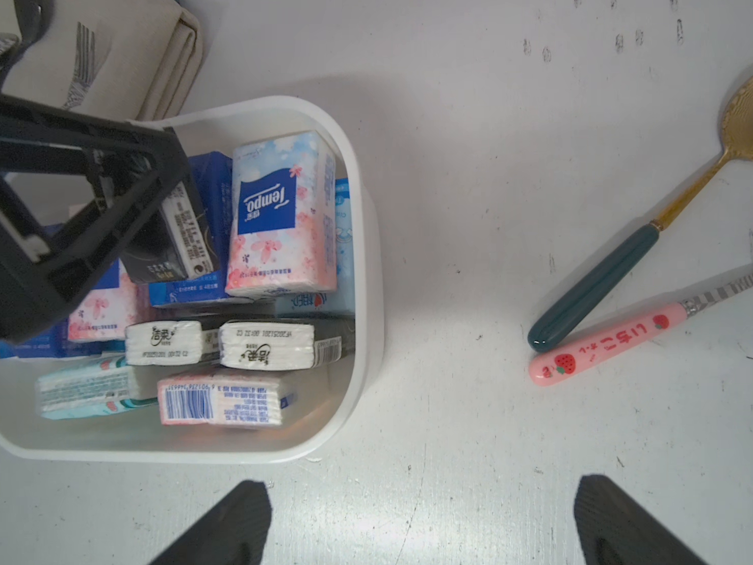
What's the fingertip-to-target distance if the target is the pink-handled spoon @ <628, 340>?
0.148 metres
In the image from the wrist camera, what shift lines the gripper up on the green handle @ <597, 286>?
0.106 metres to the right, 0.007 metres up
If the gripper moves 0.3 metres in the direction it points, is it still short of the green handle @ <597, 286>, or not?
no
